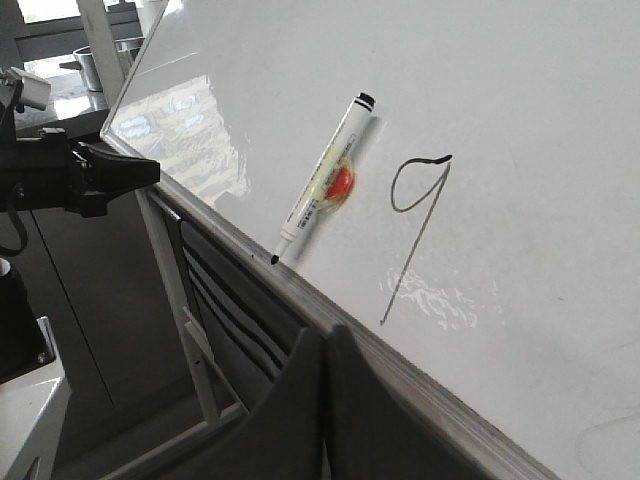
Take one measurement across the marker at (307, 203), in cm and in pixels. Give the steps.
True size ~ 14.4 cm
Edge pixels: (273, 264), (369, 96)
Size in the image = sqrt((369 - 273)**2 + (264 - 96)**2) = 193 px
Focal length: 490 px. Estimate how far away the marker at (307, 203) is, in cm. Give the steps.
Depth = focal length * true size / size in the image = 490 * 14.4 / 193 = 36.6 cm
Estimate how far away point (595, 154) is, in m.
0.24
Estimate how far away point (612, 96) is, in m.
0.24
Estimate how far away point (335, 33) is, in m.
0.43
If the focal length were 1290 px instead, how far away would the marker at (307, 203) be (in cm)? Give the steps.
Depth = focal length * true size / size in the image = 1290 * 14.4 / 193 = 96.2 cm
